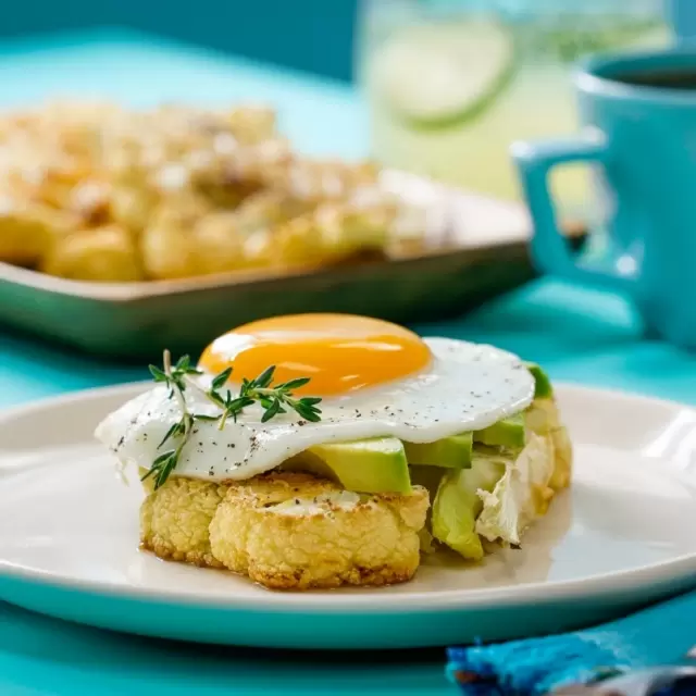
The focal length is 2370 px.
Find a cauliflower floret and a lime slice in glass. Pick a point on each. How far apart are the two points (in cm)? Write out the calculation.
Cauliflower floret: pixel (286, 529), depth ≈ 52.3 cm
Lime slice in glass: pixel (444, 71), depth ≈ 93.9 cm
Offset across the image ≈ 15.8 cm
Depth offset = 93.9 - 52.3 = 41.6 cm
Total distance = √(offset across the image² + depth offset²) = √(15.8² + 41.6²) = 44.5 cm
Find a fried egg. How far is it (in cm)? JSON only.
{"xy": [344, 383], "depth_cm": 56.3}
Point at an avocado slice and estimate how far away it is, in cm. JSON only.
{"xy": [358, 464], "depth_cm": 52.7}
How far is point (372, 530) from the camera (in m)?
0.526
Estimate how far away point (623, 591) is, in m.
0.500
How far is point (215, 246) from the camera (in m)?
0.779
